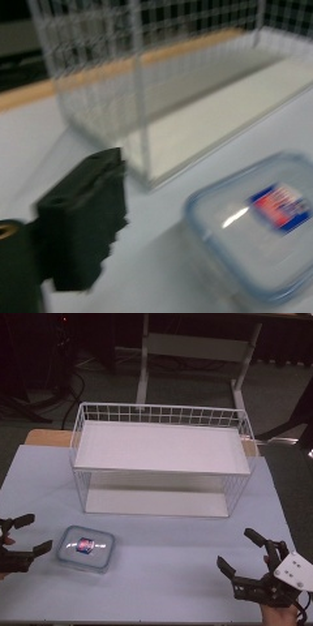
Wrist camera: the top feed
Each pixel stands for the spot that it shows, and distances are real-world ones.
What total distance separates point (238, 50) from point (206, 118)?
0.26 m

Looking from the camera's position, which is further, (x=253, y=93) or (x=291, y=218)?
(x=253, y=93)

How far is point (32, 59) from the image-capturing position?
5.744 feet

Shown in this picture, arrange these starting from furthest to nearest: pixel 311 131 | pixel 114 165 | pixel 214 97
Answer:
pixel 214 97 > pixel 311 131 > pixel 114 165

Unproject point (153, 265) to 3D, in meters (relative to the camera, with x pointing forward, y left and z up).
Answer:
(0.218, 0.002, -0.083)

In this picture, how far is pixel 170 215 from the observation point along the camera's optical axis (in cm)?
25.3

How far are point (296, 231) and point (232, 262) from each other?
0.05 m

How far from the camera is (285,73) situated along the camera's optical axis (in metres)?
0.44

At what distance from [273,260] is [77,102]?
1.020 feet

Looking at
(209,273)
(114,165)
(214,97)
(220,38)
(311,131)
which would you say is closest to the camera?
(114,165)

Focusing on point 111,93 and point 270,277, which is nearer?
point 270,277

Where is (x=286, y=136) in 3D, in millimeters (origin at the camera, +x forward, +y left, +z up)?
(333, -162, 25)

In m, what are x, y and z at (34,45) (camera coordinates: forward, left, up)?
(1.730, 0.678, 0.632)

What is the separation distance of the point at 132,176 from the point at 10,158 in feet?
0.45

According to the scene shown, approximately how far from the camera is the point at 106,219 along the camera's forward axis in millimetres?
83

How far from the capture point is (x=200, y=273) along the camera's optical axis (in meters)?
0.21

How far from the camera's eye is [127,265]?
220mm

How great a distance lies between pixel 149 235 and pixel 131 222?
21 mm

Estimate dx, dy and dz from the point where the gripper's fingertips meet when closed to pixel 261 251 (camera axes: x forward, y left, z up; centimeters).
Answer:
(5.1, -3.4, -4.9)

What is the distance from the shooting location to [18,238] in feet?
0.22

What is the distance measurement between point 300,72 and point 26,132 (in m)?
0.42

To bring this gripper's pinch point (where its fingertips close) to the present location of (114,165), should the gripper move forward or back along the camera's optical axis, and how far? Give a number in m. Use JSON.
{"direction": "back", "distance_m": 0.020}

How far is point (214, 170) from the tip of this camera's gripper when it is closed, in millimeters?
187

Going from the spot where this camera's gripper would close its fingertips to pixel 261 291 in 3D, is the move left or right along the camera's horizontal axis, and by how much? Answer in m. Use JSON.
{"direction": "right", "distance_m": 0.028}

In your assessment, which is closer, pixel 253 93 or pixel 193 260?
pixel 193 260

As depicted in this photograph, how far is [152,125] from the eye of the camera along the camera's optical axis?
33.8 centimetres

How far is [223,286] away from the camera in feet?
0.65
